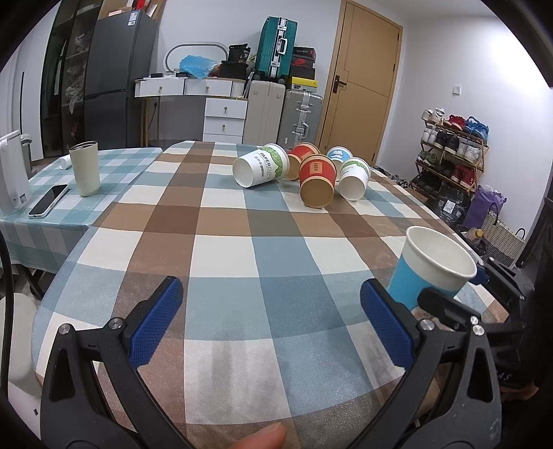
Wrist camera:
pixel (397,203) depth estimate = 17.5 in
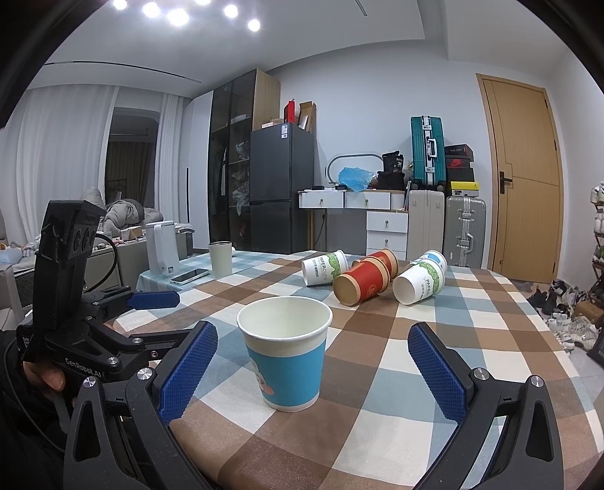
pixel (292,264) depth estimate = 26.0 in
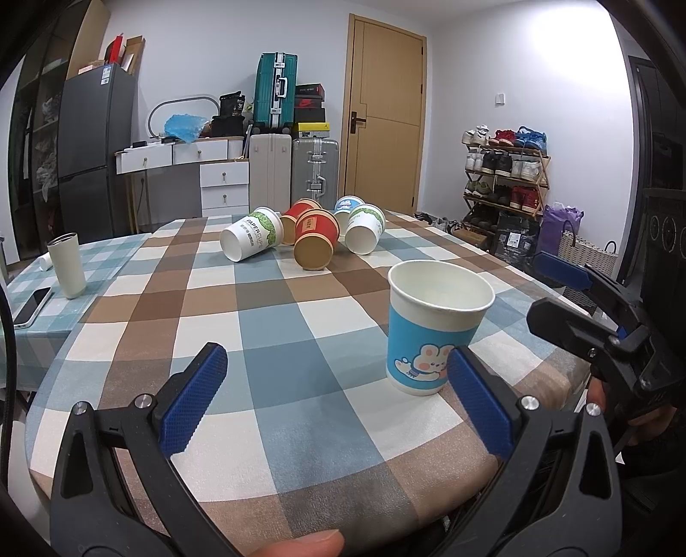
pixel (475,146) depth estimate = 74.6 in
